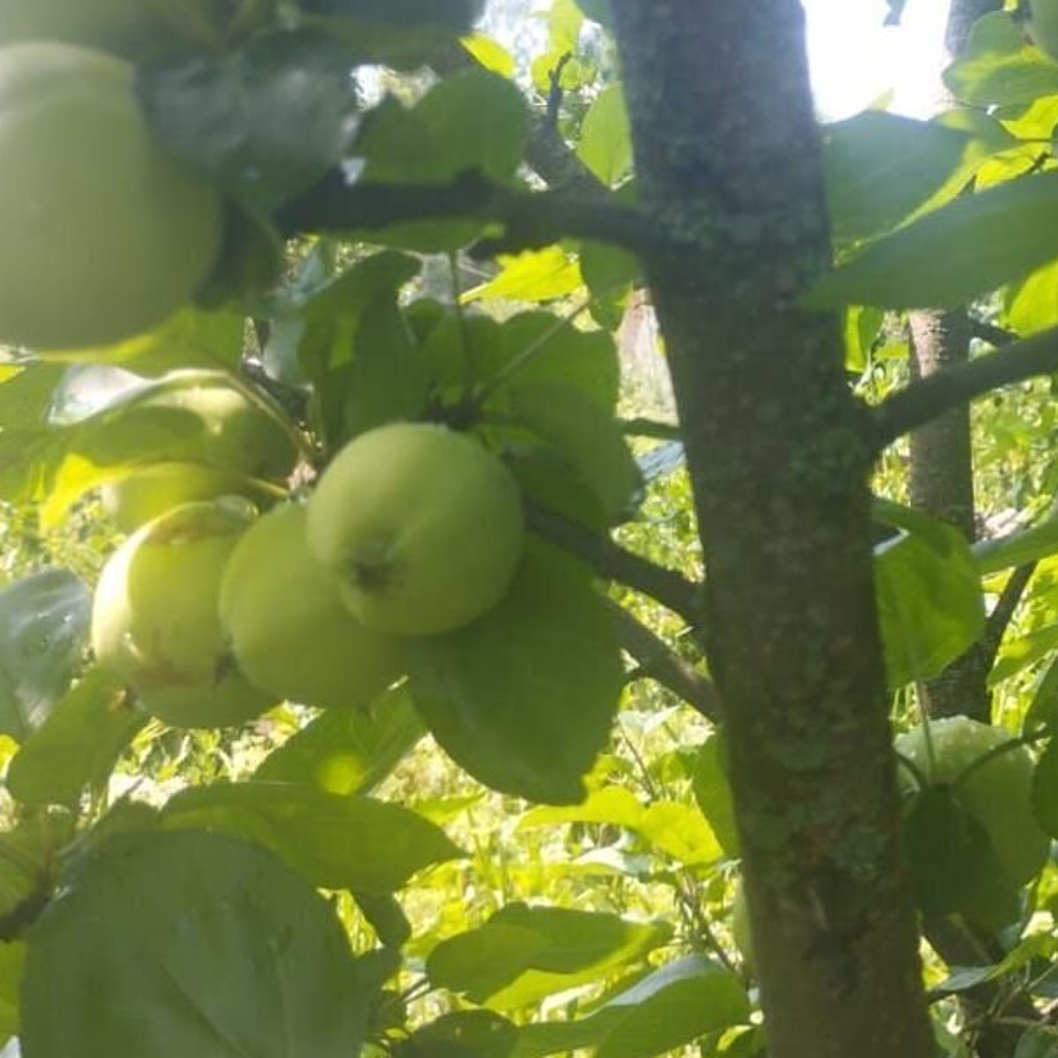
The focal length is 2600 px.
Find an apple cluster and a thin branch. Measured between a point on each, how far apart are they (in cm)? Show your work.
Apple cluster: at (121, 6), depth ≈ 42.6 cm
Thin branch: at (474, 204), depth ≈ 42.4 cm
Difference across the image ≈ 6.6 cm
Depth difference = 42.6 − 42.4 = 0.2 cm
Total distance = √(difference across the image² + depth difference²) = √(6.6² + 0.2²) = 6.6 cm
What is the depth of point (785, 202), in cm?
44.4
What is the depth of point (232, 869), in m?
0.57
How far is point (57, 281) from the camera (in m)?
0.40
